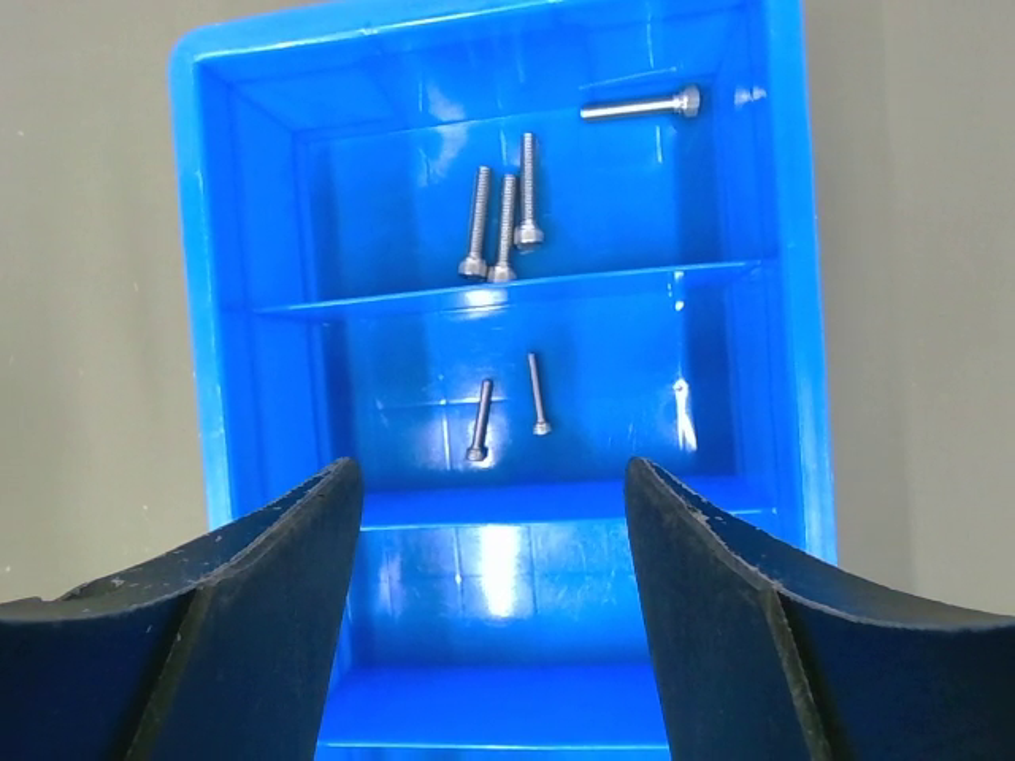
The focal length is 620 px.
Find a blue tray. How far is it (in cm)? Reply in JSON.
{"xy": [340, 122], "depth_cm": 26.1}
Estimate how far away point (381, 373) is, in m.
0.281
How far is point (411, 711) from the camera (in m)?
0.250
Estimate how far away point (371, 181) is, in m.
0.278
